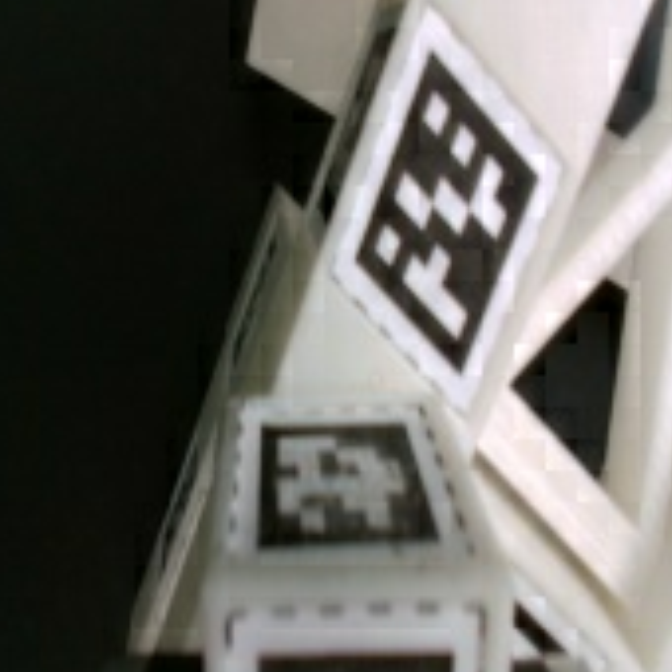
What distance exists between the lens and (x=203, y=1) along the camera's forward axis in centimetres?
17.9

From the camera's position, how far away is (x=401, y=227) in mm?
93

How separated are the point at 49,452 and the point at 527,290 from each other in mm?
152

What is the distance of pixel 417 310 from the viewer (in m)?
0.095

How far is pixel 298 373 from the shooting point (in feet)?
0.309

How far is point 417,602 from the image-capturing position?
0.062 m

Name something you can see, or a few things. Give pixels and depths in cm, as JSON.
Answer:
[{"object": "large tag", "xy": [444, 191], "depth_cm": 9.3}]

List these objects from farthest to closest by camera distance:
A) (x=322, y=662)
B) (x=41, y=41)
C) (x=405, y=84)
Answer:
(x=41, y=41), (x=405, y=84), (x=322, y=662)

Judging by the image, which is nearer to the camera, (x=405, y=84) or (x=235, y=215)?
(x=405, y=84)

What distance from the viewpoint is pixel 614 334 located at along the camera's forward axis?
20.7 centimetres

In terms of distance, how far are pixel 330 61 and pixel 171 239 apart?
2.40 inches

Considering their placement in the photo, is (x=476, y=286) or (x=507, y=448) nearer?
(x=476, y=286)

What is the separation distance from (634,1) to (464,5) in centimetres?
2.5

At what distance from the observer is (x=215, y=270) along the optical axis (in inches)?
7.45

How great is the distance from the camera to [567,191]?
0.096 meters

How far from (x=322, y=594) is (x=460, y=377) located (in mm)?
43

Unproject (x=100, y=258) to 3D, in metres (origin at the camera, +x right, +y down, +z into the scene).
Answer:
(-0.071, -0.013, 0.184)

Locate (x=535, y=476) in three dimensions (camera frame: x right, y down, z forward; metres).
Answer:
(0.043, 0.017, 0.136)
